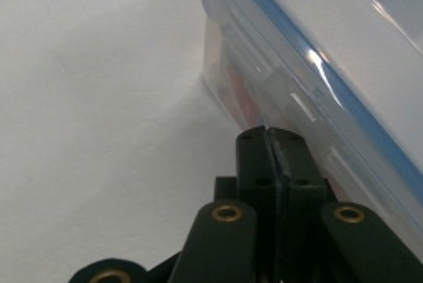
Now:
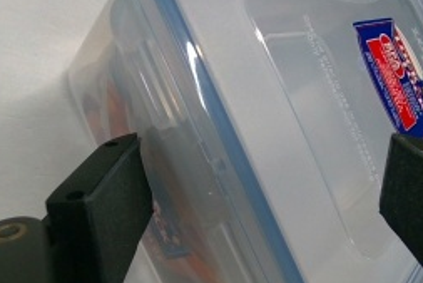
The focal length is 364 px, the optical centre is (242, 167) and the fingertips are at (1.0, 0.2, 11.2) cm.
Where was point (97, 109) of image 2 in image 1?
[228, 92]
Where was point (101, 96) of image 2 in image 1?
[226, 80]
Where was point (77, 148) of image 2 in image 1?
[223, 130]
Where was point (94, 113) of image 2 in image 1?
[226, 96]
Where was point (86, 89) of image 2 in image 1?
[216, 81]
